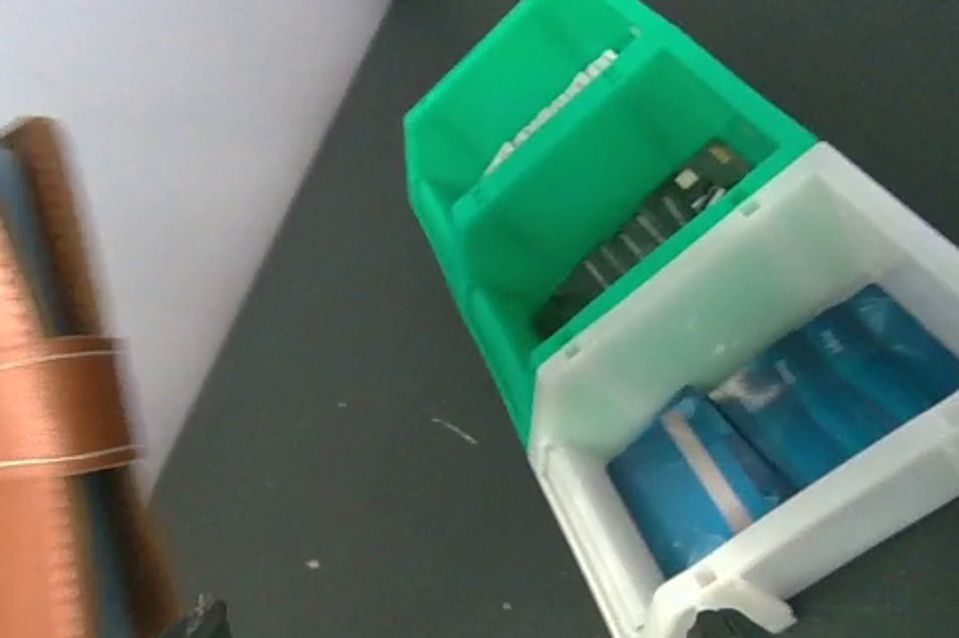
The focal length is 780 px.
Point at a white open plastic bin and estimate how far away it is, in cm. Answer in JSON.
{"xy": [844, 221], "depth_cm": 29.8}
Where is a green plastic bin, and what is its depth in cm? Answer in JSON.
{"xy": [595, 142], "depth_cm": 39.6}
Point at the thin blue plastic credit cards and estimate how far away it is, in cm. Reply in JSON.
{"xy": [784, 424], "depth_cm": 32.3}
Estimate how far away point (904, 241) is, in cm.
25.5
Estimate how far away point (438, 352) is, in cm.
50.7
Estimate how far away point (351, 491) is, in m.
0.507
